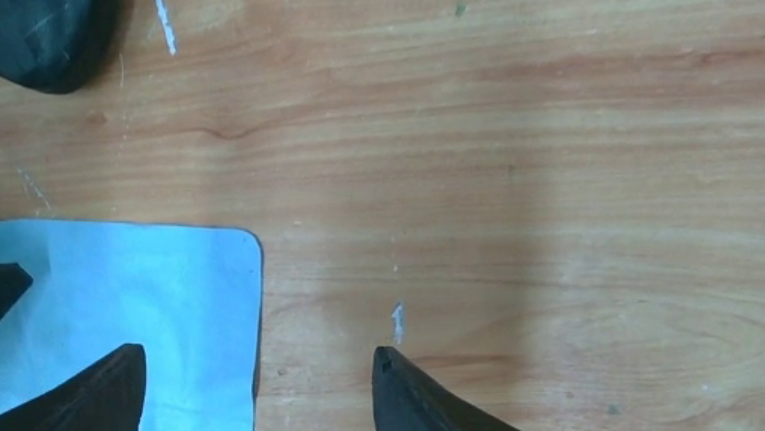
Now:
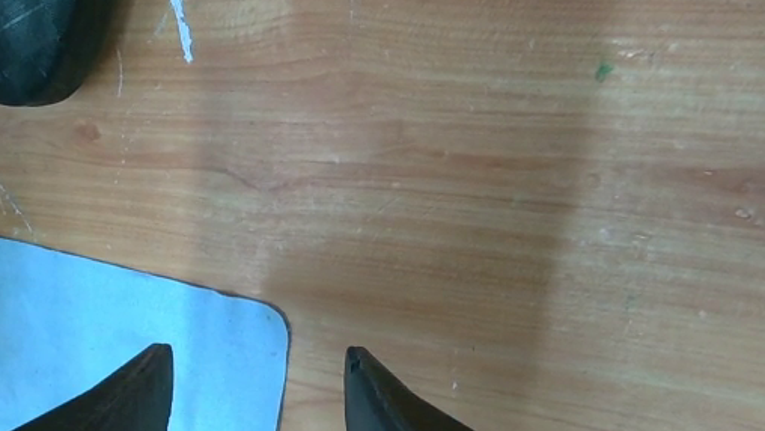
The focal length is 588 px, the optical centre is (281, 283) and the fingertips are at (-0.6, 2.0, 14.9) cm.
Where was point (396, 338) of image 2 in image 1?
[345, 237]
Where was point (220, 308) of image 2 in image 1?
[205, 241]
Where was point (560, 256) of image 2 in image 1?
[458, 146]
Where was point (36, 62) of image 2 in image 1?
[63, 48]
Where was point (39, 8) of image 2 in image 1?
[67, 6]
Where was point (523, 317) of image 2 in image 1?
[438, 199]
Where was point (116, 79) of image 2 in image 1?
[119, 75]
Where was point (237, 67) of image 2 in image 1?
[208, 51]
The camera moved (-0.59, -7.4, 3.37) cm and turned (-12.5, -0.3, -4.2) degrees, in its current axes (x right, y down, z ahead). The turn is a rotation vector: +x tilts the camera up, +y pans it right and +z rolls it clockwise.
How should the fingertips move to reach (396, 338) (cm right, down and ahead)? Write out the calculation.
In image 1: (345, 237)
Lens distortion: small
Without the rotation = (345, 237) rotated by (12.5, 0.3, 4.2) degrees = (359, 109)
Parallax in y = 109 - 338 = -229 px
Pixels from centre = 109 - 283 = -174 px
Depth = (focal length × move down - pixels from centre × move ahead) / parallax = (588 × (-7.4) - (-174) × 3.37) / (-229) = (-4351.2 - (-586.38)) / (-229) = -3764.82 / (-229) = 16.4 cm
Right of the camera = (x - centre x) × depth / focal length = (396 - 281) × 16.4 / 588 = 3.2 cm
Down from the camera = (y - centre y) × depth / focal length = (338 - 283) × 16.4 / 588 = 1.5 cm
From the fingertips = (right, down, depth) - fingertips = (3.2, 1.5, 16.4) - (-0.6, 2.0, 14.9) = (3.8, -0.5, 1.5) cm
If I closed now, would that point be between the fingertips? maybe
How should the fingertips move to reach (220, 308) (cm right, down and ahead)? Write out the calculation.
In image 1: (205, 241)
Lens distortion: small
Without the rotation = (205, 241) rotated by (12.5, 0.3, 4.2) degrees = (213, 102)
Parallax in y = 102 - 308 = -206 px
Pixels from centre = 102 - 283 = -181 px
Depth = (focal length × move down - pixels from centre × move ahead) / parallax = (588 × (-7.4) - (-181) × 3.37) / (-206) = (-4351.2 - (-609.97)) / (-206) = -3741.23 / (-206) = 18.2 cm
Right of the camera = (x - centre x) × depth / focal length = (220 - 281) × 18.2 / 588 = -1.9 cm
Down from the camera = (y - centre y) × depth / focal length = (308 - 283) × 18.2 / 588 = 0.8 cm
From the fingertips = (right, down, depth) - fingertips = (-1.9, 0.8, 18.2) - (-0.6, 2.0, 14.9) = (-1.3, -1.2, 3.3) cm
If I closed now, would that point be between the fingertips? no
